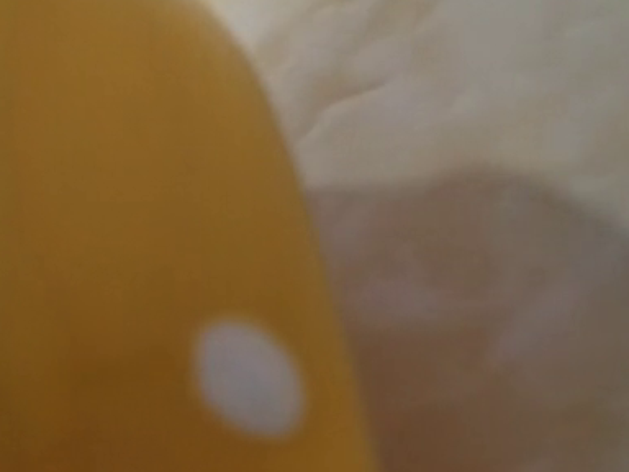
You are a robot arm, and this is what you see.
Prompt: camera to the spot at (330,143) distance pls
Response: About 20.1 cm.

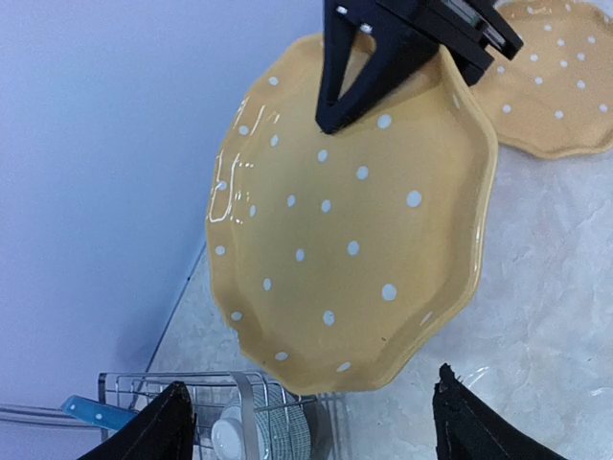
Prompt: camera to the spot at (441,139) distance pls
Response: About 12.8 cm.

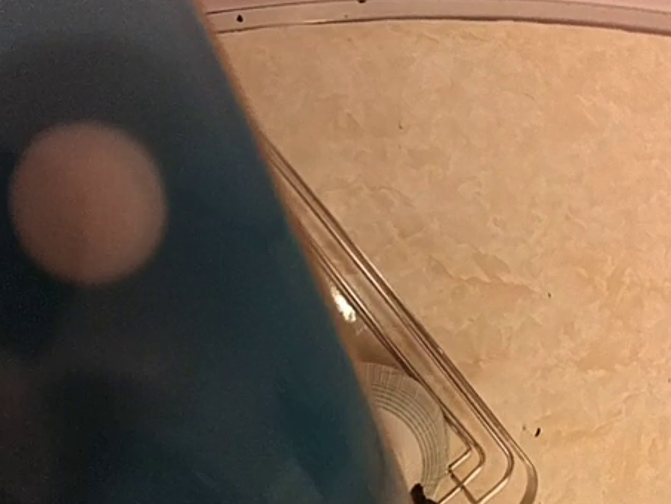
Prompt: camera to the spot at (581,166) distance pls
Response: About 36.2 cm.

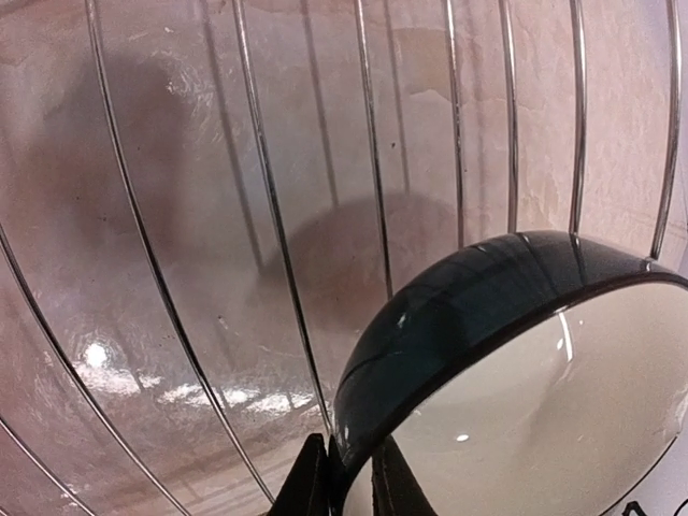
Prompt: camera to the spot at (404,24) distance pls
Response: About 11.2 cm.

